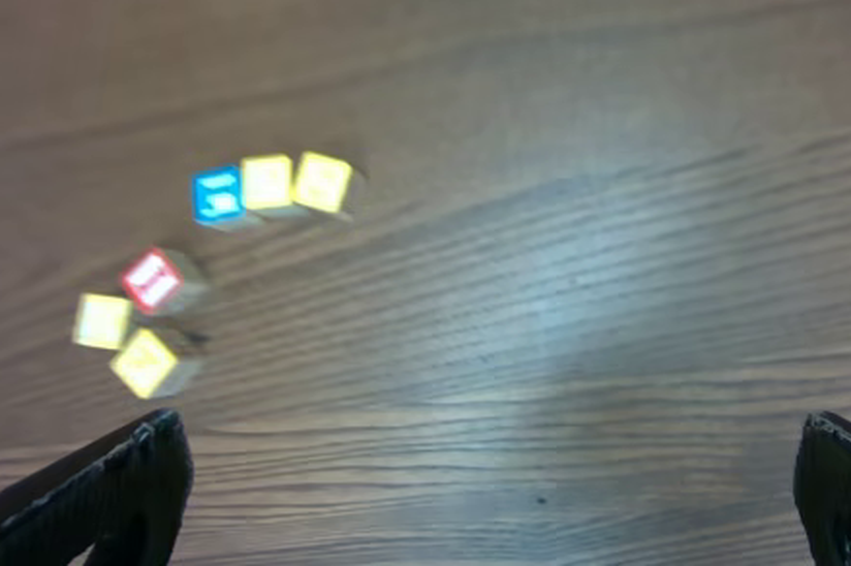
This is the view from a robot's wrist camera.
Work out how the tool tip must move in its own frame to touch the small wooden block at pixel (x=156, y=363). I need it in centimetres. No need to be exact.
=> 19 cm to the left; 16 cm down; 22 cm forward.
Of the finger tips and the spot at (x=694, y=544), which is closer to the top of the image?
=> The finger tips.
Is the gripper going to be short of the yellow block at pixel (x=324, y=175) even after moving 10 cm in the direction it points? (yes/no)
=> Yes.
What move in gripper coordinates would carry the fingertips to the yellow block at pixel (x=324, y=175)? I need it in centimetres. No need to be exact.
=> 10 cm to the left; 6 cm down; 27 cm forward.
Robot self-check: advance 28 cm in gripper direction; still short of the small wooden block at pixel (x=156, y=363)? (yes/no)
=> No.
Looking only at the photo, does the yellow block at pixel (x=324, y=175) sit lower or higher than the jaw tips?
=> Higher.
